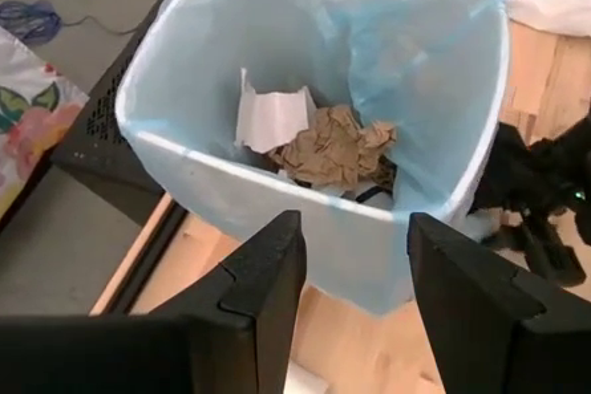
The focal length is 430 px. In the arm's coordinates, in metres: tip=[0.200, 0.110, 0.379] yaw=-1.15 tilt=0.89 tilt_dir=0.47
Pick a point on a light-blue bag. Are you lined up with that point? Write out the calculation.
Light-blue bag: at (352, 16)
Going straight down, the gripper lands at: (359, 371)
Offset right in the picture ≈ 0.005 m
Offset up in the picture ≈ 0.224 m
Picture right, in the arm's axes = (cos(yaw), sin(yaw)) = (cos(-1.15), sin(-1.15)) = (0.408, -0.913)
Picture up, in the arm's axes = (-sin(yaw), cos(yaw)) = (0.913, 0.408)
Move = offset right × picture right + offset up × picture up = 0.005 × (0.408, -0.913) + 0.224 × (0.913, 0.408) = (0.207, 0.087) m
Goal = tip + move = (0.200, 0.110) + (0.207, 0.087) = (0.407, 0.197) m
Length of the move = √(0.207² + 0.087²) = 0.225 m
Lined up (within 0.02 m)? 0.225 ≥ 0.02, so no
